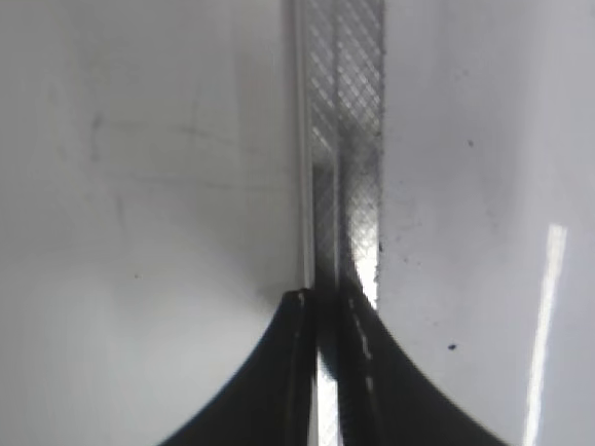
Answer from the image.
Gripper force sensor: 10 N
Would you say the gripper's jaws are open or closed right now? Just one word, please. Closed
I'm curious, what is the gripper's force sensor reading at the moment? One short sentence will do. The gripper force sensor reads 10 N.
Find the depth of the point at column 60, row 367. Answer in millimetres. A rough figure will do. about 125 millimetres
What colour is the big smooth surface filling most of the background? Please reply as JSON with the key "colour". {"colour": "grey"}
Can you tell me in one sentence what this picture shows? A blurry close-up shows dark gripper tips meeting at a shiny, textured strip that runs along a plain surface with a few small dark specks.
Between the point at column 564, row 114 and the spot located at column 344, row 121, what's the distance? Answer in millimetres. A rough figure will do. about 50 millimetres
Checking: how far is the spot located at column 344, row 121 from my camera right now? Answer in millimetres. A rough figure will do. about 107 millimetres
